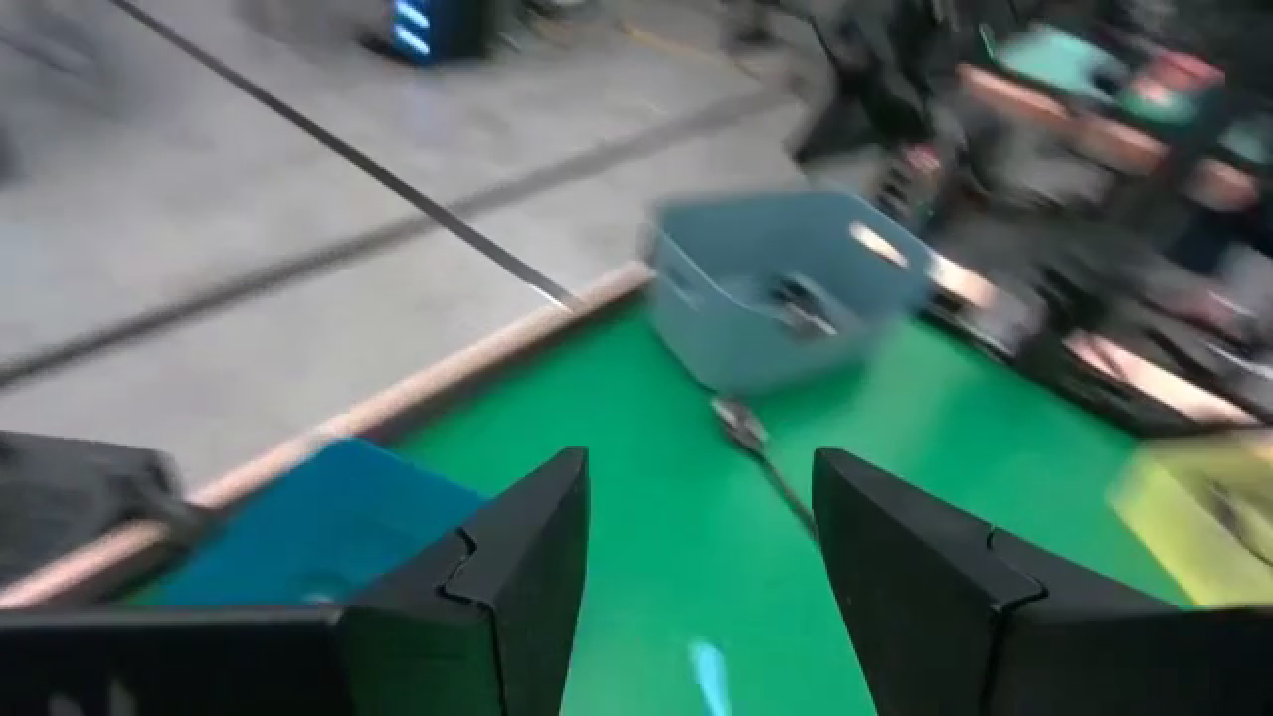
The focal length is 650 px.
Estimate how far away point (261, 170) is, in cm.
220.4
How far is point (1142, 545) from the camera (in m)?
0.561
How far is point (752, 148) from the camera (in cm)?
306.6
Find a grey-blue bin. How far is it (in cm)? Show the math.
Position in the image: (740, 239)
Opposite edges: (651, 301), (928, 280)
Size in the image = √((928 − 651)² + (301 − 280)²) = 278 px
Physical size ≈ 28.1 cm
Depth = focal length × physical size ÷ size in the image = 650 × 28.1 ÷ 278 = 65.7 cm
